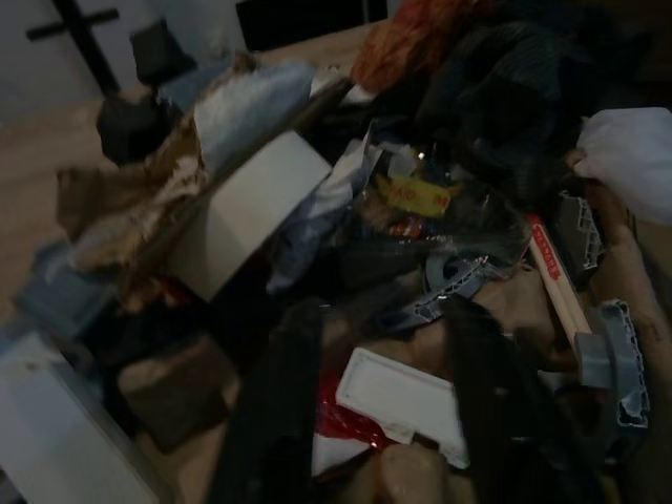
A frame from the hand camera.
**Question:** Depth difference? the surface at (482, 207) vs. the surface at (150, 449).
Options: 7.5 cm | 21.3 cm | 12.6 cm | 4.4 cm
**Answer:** 4.4 cm

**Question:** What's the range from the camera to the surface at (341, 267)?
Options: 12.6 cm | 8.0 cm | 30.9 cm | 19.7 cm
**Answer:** 19.7 cm

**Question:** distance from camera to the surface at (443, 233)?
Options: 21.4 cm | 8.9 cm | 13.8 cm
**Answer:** 21.4 cm

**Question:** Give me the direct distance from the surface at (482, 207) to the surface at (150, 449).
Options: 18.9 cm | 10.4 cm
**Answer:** 18.9 cm

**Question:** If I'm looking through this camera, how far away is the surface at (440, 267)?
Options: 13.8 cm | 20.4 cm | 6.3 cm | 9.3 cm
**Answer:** 20.4 cm

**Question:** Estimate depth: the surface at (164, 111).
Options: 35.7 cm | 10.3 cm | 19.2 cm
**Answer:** 19.2 cm

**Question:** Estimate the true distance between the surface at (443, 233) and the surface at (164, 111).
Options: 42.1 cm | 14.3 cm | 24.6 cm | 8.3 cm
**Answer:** 14.3 cm

